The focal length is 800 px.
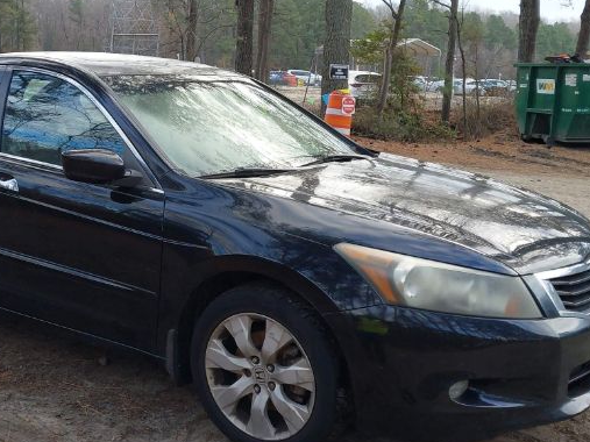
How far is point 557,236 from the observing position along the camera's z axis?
3488mm

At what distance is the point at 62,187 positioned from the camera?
3.74m

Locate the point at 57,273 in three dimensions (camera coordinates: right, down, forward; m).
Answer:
(-1.13, 0.25, 3.75)

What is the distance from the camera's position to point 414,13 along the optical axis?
90.3 ft

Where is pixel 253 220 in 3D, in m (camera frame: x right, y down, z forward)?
(-0.17, 0.00, 3.24)

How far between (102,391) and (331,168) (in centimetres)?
158

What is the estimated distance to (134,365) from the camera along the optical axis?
4.19m

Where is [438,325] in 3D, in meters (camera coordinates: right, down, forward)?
(0.51, 0.37, 2.91)

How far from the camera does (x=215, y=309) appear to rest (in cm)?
328

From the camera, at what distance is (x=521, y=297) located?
2.98 m

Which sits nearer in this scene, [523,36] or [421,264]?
[421,264]

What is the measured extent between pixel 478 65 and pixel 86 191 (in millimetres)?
18201

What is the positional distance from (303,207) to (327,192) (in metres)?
0.28

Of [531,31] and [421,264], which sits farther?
[531,31]

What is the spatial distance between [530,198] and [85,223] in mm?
2166

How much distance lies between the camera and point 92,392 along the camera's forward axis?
3819 mm

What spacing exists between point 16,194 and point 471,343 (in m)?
2.30

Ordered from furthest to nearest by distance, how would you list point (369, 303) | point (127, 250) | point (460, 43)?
1. point (460, 43)
2. point (127, 250)
3. point (369, 303)

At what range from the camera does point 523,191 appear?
168 inches

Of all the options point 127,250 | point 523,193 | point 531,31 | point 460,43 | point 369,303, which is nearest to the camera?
point 369,303

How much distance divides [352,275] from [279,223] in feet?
1.25

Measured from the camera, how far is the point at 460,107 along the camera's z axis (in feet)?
68.9

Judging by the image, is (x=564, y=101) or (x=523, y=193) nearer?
(x=523, y=193)
